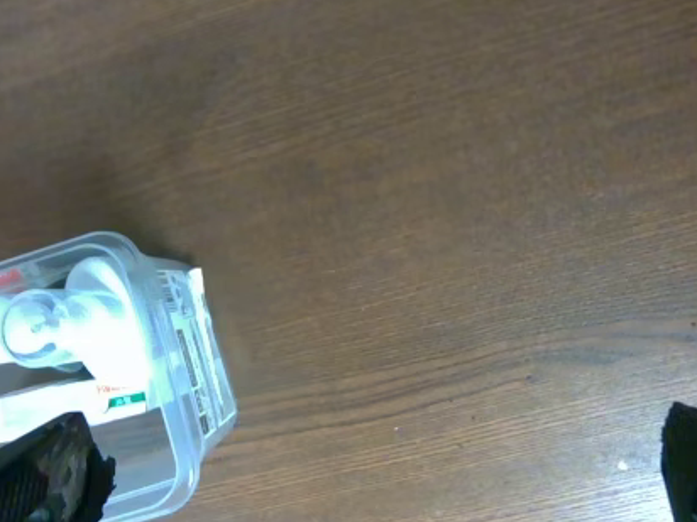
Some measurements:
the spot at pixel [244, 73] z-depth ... 14 in
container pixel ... [185, 431]
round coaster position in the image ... not in frame
